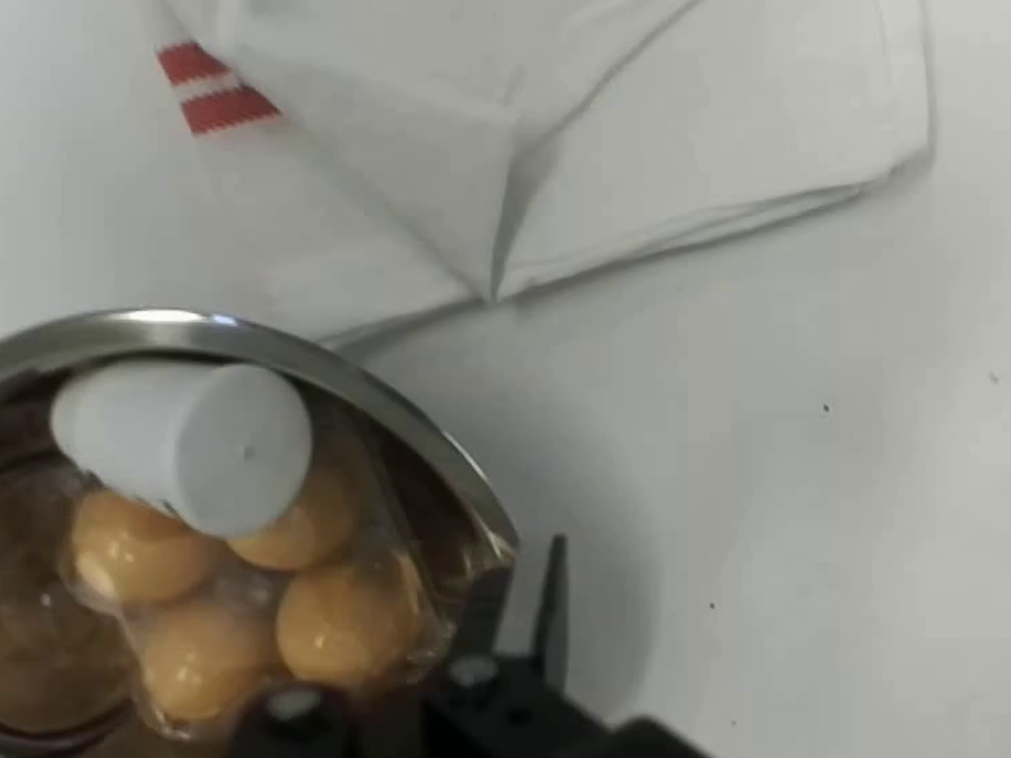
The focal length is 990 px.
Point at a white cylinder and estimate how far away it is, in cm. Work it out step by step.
Position in the image: (238, 443)
Edges: (80, 375), (303, 483)
Apparent size = √((303 − 80)² + (483 − 375)²) = 248 px
Physical size ≈ 6.4 cm
Depth = focal length × physical size ÷ apparent size = 990 × 6.4 ÷ 248 = 25.5 cm
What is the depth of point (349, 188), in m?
0.316
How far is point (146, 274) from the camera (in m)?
0.332
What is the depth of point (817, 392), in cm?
34.8
